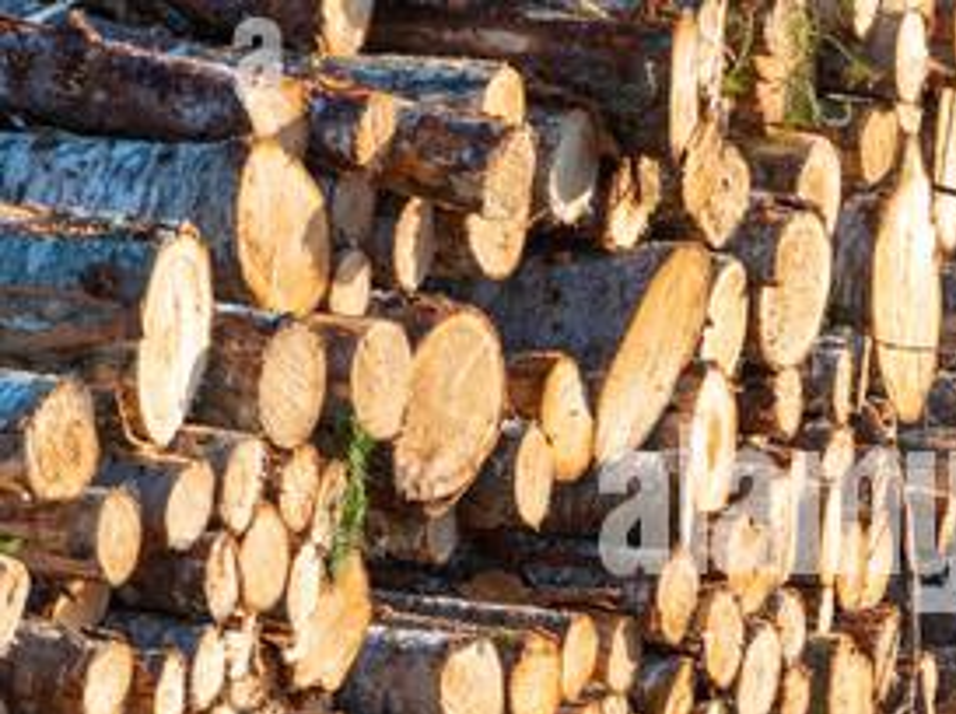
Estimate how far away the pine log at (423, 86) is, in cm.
949.2
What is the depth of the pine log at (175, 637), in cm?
850.8
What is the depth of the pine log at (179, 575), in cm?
849.2
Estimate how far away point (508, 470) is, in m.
9.80
